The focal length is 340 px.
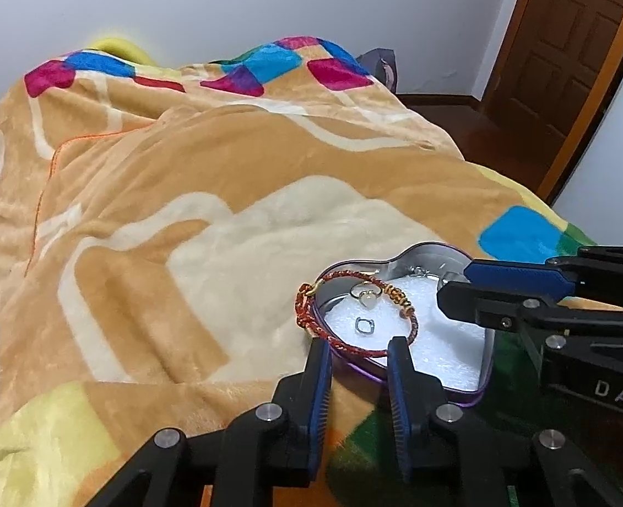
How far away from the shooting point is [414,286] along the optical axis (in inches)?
7.39

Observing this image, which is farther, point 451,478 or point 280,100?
point 280,100

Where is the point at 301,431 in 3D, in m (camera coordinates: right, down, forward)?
(-0.004, 0.043, 0.075)

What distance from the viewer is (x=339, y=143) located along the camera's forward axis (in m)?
0.301

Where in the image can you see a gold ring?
[367,297]

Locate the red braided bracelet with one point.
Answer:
(344,346)

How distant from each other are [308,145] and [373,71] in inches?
47.47

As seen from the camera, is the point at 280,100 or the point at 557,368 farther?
the point at 280,100

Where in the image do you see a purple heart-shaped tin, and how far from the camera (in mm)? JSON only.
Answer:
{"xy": [473, 393], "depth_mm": 125}

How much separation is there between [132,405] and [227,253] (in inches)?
4.70

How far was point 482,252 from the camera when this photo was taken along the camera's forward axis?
9.13 inches

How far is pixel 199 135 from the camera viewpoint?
26.9cm

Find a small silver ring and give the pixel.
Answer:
(364, 325)

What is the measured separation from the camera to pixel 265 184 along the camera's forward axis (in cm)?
25.6

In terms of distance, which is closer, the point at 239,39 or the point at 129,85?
the point at 129,85

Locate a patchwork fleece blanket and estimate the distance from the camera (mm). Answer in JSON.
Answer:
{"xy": [168, 217], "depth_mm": 231}

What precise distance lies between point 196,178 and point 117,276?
0.098 metres

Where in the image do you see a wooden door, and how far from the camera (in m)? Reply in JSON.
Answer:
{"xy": [575, 29], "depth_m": 1.024}

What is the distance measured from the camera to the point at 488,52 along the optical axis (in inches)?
63.75

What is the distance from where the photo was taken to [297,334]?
0.611 ft

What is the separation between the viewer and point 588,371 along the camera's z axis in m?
0.066

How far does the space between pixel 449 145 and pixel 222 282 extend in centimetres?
47.0

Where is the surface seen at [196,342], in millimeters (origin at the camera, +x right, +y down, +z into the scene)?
(-65, 48, 175)
